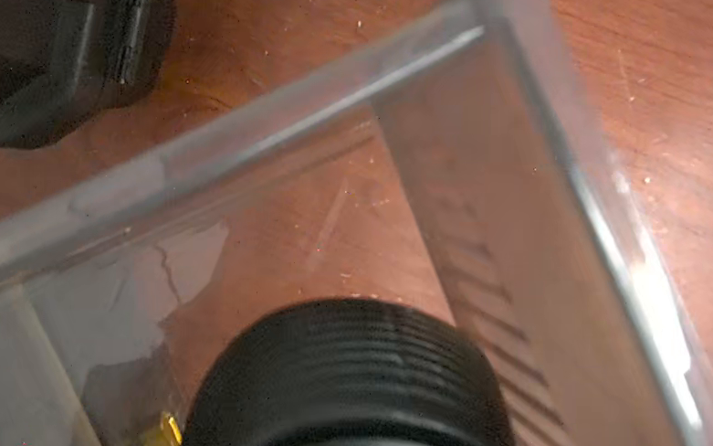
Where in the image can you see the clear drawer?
(608, 217)

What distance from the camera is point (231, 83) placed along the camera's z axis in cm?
26.6

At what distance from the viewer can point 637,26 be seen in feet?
0.89

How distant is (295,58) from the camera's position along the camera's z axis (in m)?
0.27

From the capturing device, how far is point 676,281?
287 millimetres

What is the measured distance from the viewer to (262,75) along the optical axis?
266mm

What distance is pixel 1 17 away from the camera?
0.13 meters
